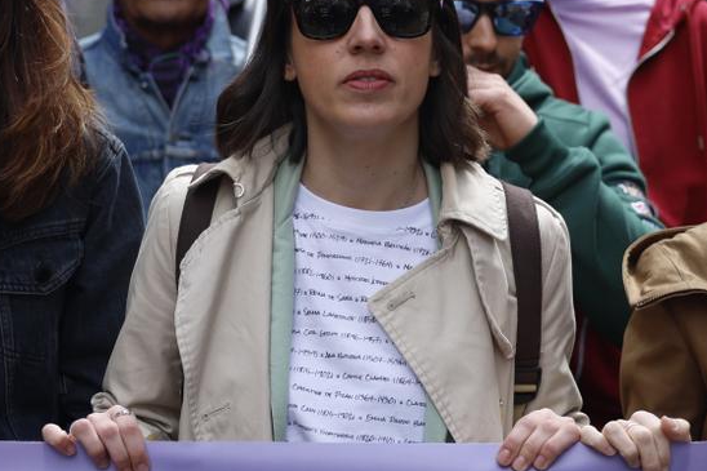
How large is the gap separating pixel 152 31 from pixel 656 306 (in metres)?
2.11

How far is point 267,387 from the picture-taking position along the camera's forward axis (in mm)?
3001

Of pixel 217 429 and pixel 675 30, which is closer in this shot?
pixel 217 429

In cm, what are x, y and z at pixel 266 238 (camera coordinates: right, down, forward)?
(-14, 0, 310)

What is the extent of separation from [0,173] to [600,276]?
1.19 meters

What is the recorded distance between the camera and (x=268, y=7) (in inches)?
131

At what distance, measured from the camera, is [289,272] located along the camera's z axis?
3089 millimetres

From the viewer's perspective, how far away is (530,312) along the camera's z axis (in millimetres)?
3087

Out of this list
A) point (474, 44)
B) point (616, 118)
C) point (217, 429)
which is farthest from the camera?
point (616, 118)

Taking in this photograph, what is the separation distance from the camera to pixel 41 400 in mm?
3186

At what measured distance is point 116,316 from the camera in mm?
3254

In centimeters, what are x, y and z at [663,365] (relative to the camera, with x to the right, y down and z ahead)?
(52, 22, 310)

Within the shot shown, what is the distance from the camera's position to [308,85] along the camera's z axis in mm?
3160

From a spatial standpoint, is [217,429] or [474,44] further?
[474,44]

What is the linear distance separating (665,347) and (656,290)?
11 centimetres

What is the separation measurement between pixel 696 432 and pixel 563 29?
1.71 meters

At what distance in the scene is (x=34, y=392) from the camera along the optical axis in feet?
10.4

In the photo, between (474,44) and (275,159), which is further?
(474,44)

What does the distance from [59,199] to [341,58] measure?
54cm

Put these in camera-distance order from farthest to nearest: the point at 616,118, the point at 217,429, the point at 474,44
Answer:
the point at 616,118
the point at 474,44
the point at 217,429

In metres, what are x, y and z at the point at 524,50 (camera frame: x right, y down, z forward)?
(0.42, -0.45, 4.56)

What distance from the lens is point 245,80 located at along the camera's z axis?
3313 millimetres

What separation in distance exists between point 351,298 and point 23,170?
1.93ft
